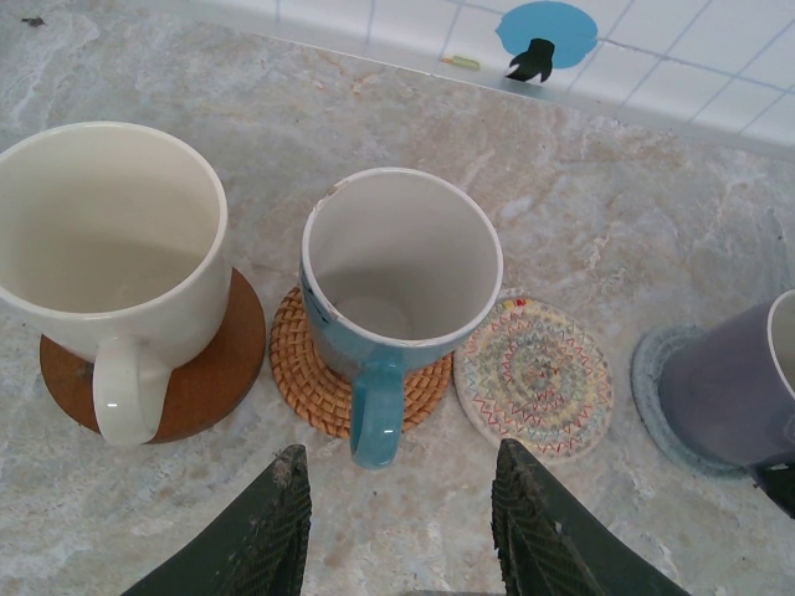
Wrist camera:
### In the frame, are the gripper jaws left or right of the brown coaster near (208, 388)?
right

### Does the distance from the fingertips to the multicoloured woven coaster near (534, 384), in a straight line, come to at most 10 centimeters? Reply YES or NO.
NO

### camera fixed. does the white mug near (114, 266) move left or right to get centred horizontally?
right

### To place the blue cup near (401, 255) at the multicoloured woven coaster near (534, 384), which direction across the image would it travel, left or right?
right

